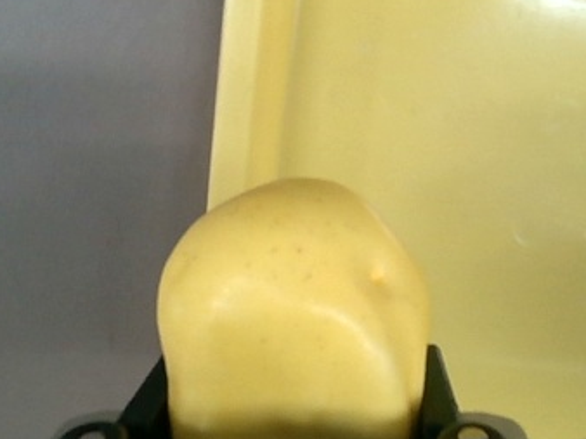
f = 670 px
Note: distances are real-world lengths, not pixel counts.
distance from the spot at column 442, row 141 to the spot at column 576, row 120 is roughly 6 centimeters
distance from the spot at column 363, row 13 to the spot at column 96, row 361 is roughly 21 centimeters
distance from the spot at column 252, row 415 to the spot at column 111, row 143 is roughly 20 centimeters
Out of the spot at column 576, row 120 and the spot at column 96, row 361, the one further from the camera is the spot at column 96, row 361.
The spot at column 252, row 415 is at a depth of 13 centimeters.
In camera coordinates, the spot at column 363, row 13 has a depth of 28 centimeters.
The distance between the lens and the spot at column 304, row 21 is 28 centimeters.
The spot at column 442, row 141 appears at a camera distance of 28 centimeters.
